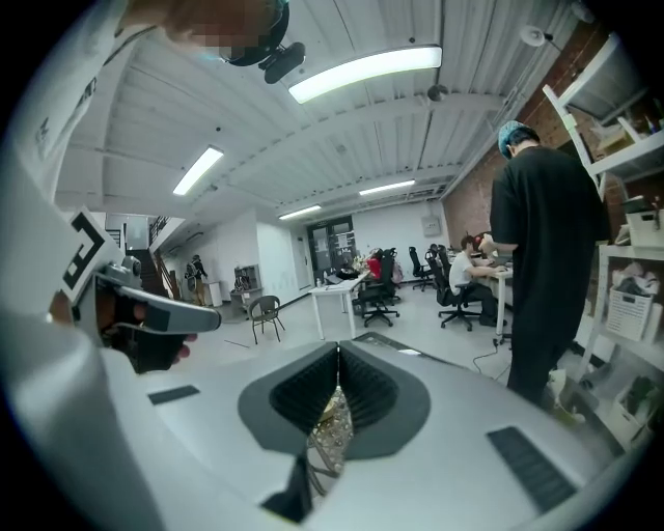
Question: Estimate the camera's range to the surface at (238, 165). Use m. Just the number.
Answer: 2.089

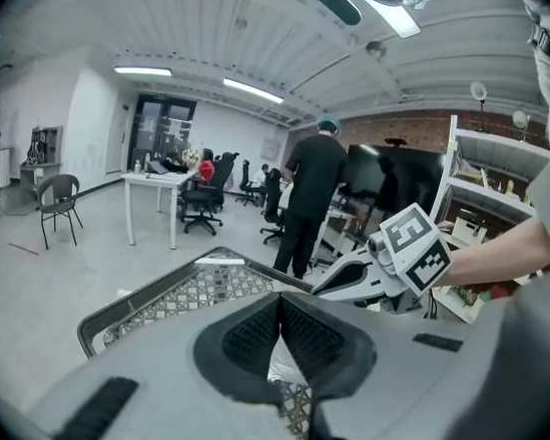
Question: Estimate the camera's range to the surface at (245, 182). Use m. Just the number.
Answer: 4.100

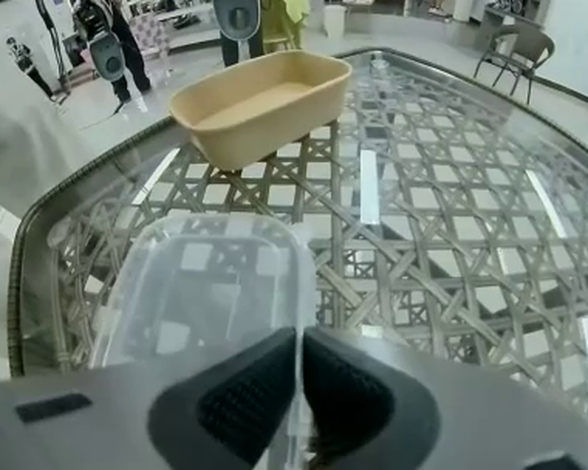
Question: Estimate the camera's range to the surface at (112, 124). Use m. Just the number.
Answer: 1.723

